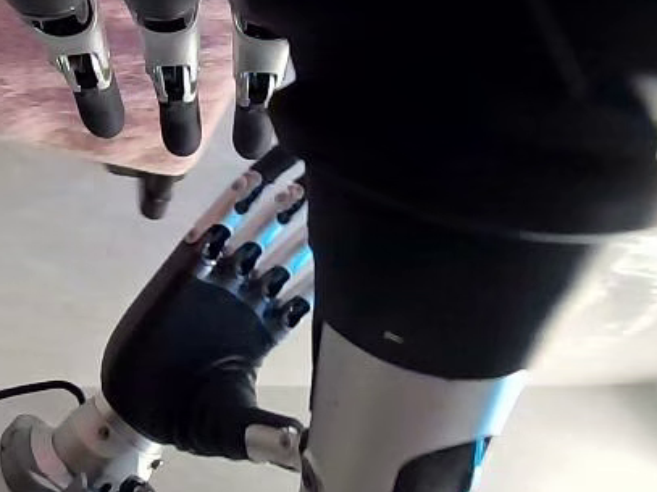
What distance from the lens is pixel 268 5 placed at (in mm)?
61

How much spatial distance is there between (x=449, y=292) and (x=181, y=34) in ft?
0.338

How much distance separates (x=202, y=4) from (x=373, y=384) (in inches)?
6.10

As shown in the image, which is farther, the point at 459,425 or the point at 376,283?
the point at 459,425

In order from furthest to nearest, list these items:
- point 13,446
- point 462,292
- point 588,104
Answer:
point 13,446 → point 462,292 → point 588,104

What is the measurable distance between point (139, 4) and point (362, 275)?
0.089m

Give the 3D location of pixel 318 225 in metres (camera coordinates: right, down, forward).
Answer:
(-0.002, -0.003, 0.080)

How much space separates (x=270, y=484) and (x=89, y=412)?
2.236 ft

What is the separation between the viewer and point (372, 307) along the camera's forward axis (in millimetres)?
81

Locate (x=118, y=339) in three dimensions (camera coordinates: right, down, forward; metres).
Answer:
(-0.085, 0.038, 0.191)

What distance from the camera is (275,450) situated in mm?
165

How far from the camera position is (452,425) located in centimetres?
9.8

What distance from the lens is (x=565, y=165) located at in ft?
0.192

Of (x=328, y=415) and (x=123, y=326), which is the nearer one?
(x=328, y=415)

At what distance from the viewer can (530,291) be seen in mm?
73

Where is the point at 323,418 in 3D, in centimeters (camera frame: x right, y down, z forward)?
(-0.2, 3.7, 10.8)

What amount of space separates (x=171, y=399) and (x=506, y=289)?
156 millimetres

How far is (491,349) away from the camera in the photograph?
3.27 inches

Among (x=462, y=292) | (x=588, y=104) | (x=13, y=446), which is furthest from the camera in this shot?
(x=13, y=446)

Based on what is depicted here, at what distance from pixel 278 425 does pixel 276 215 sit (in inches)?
3.08

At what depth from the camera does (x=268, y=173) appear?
0.191 meters

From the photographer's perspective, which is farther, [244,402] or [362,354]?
[244,402]

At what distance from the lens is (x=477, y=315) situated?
78 mm
